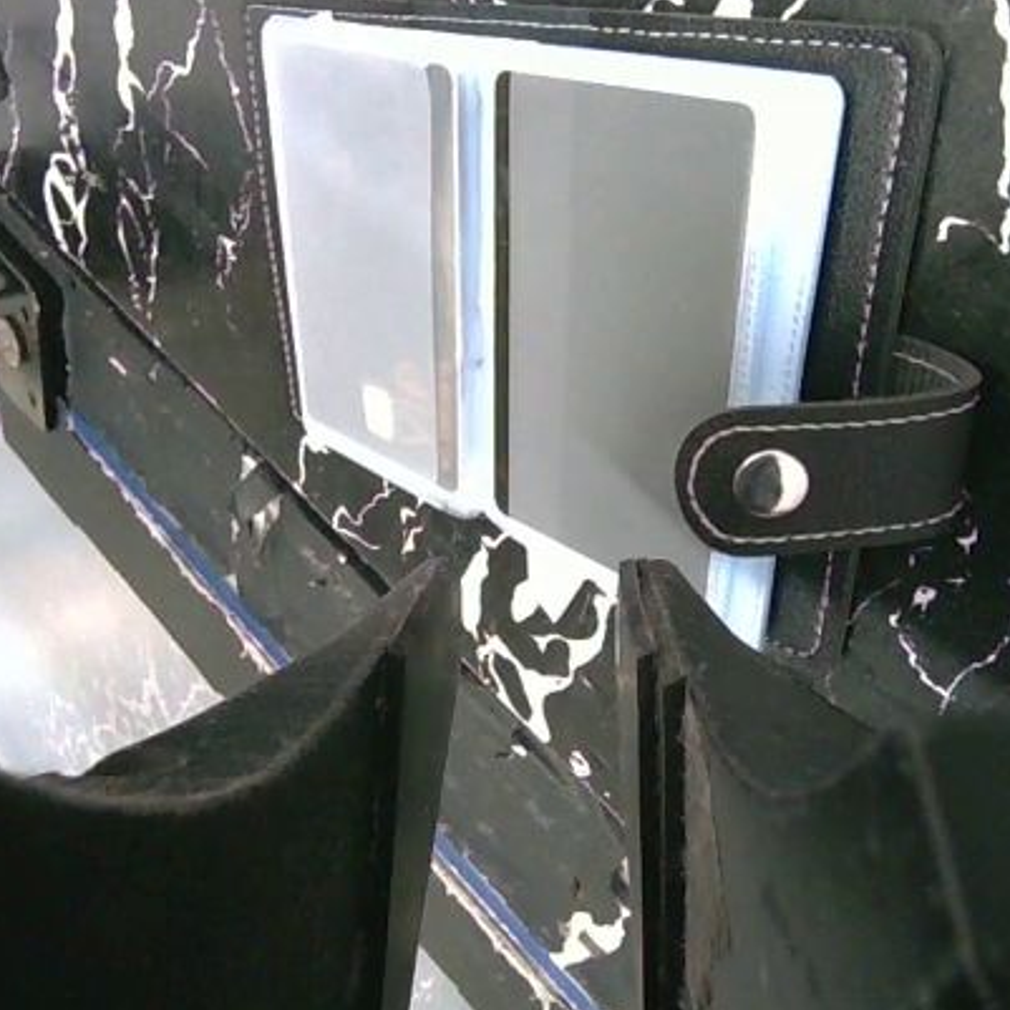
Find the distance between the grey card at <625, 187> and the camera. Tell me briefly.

6.1 in or so.

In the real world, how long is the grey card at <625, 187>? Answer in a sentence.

It measures roughly 3.3 in.

